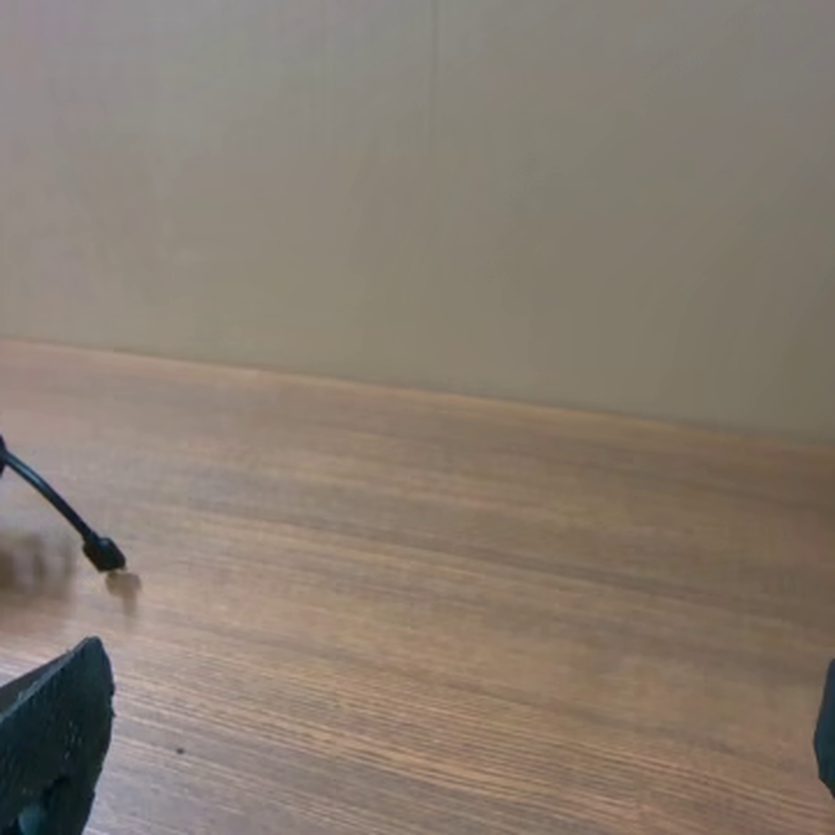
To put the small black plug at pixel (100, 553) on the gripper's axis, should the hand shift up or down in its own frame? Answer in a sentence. In the end effector's frame, pointing straight at the small black plug at pixel (100, 553) requires the gripper to move down.
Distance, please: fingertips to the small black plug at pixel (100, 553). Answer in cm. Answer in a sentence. Measured at the fingertips, my distance to the small black plug at pixel (100, 553) is 38.3 centimetres.
